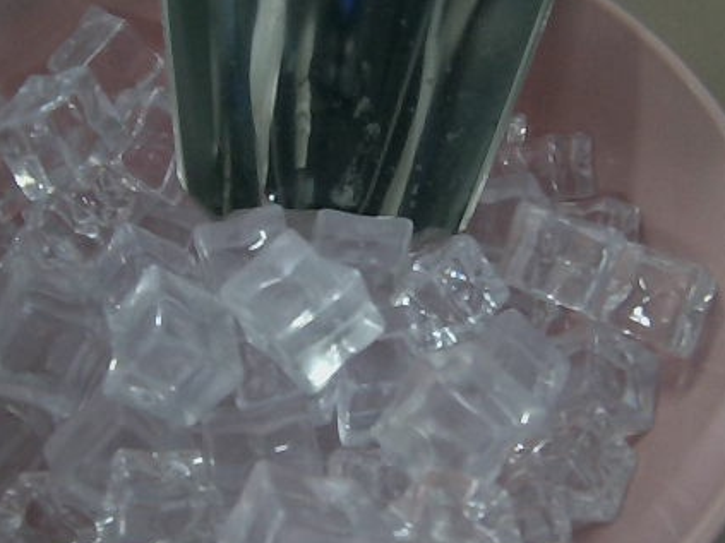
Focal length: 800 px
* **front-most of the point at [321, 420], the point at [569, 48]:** The point at [321, 420]
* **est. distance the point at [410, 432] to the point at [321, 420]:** 19 mm
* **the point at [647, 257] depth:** 193 mm
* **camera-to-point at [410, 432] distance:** 171 mm
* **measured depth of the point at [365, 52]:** 181 mm
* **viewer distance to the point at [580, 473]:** 172 mm
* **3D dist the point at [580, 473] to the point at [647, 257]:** 55 mm
